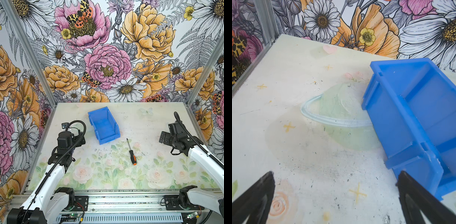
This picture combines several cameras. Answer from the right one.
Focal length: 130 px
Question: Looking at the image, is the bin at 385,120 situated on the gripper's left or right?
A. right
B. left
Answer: A.

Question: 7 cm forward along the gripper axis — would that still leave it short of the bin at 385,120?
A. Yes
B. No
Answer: A.

